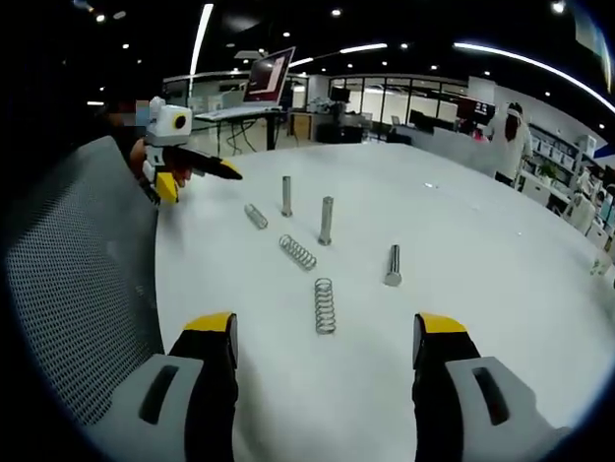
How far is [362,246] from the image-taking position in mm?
248

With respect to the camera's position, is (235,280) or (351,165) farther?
(351,165)

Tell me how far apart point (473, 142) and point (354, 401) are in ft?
4.23

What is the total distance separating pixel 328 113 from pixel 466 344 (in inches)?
208.93

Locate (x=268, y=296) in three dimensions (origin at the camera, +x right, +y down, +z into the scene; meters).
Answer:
(-0.036, 0.059, 0.183)

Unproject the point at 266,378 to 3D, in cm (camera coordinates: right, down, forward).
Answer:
(-3.0, 10.3, 11.7)

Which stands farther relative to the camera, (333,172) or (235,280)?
(333,172)

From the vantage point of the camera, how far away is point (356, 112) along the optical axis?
4813 mm

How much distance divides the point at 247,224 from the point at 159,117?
22.3 cm

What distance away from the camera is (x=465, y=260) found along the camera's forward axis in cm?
22.0

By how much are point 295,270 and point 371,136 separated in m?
5.53

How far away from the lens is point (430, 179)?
0.51m

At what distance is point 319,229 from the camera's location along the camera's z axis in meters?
0.28

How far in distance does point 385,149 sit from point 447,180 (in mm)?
388

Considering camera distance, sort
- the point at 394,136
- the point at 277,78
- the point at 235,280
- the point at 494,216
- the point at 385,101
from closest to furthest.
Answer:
the point at 235,280 < the point at 494,216 < the point at 277,78 < the point at 394,136 < the point at 385,101

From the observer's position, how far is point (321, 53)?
406.5 cm

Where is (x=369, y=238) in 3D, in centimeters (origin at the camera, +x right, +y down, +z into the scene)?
(8.0, 1.0, 26.2)

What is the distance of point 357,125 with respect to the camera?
4.73 meters

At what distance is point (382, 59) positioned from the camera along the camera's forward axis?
3.89m

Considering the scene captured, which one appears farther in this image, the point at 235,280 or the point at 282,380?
the point at 235,280

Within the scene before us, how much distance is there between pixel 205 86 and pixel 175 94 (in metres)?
0.96

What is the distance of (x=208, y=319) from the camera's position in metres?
0.09

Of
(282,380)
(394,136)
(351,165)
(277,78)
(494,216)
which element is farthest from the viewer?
(394,136)
